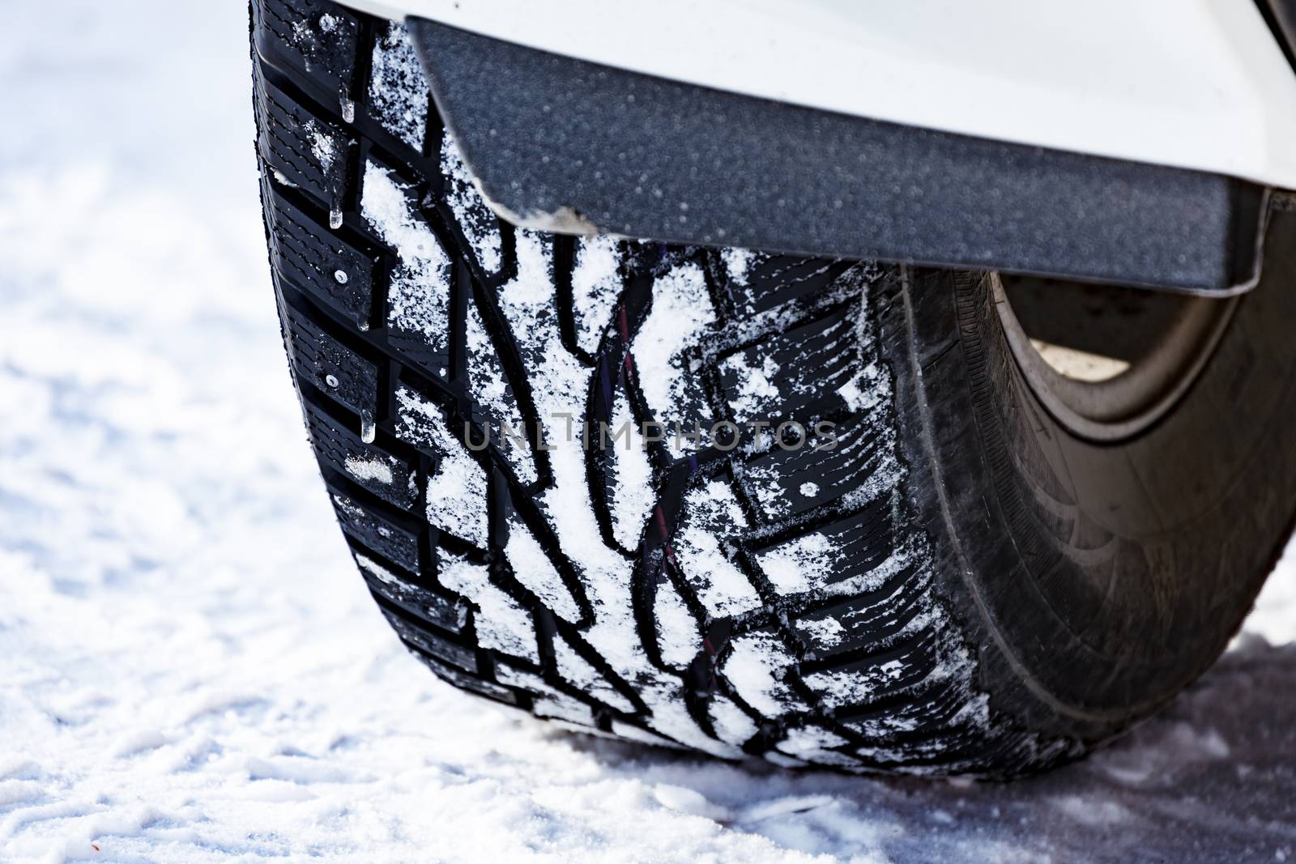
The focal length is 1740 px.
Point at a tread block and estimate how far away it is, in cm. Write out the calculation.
Location: (820, 470)
Endpoints: (748, 495), (891, 442)
Apparent span = √((891 - 748)² + (495 - 442)²) = 153 px
True span ≈ 4.8 cm
Distance from the camera = focal length · true span / apparent span = 1740 · 4.8 / 153 = 54.6 cm
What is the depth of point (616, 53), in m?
0.473
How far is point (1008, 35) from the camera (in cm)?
46.5
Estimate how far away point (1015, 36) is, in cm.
46.5
